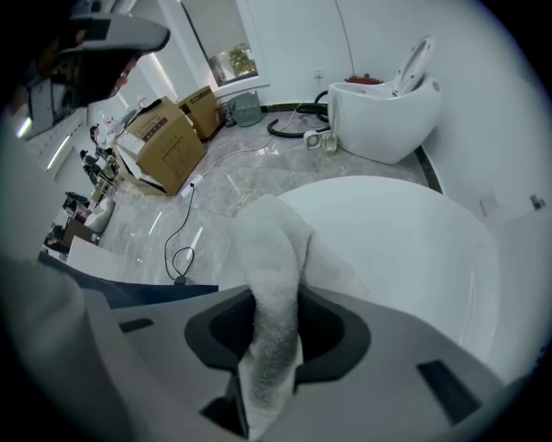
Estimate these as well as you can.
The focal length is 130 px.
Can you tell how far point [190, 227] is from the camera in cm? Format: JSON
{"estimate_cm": 76.7}
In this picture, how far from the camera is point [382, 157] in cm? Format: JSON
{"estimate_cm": 65.9}
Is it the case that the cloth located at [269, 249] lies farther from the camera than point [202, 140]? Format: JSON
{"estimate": false}
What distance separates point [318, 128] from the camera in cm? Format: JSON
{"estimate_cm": 97.9}
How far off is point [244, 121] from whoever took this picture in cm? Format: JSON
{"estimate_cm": 115.8}
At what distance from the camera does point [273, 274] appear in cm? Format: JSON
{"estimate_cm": 9.2}
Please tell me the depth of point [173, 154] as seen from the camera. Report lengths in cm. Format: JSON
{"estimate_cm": 81.4}
